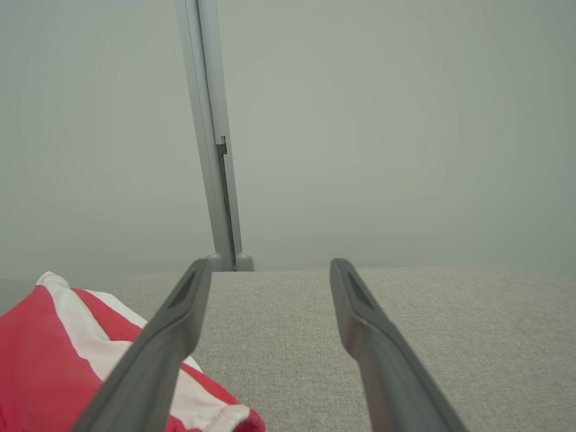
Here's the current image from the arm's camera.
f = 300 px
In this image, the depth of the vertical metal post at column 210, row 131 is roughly 24 in.
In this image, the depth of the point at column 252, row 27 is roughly 21 in.
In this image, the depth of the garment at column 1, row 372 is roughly 7 in.
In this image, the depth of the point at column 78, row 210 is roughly 26 in.
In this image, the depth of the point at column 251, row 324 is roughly 10 in.
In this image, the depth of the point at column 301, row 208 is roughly 26 in.
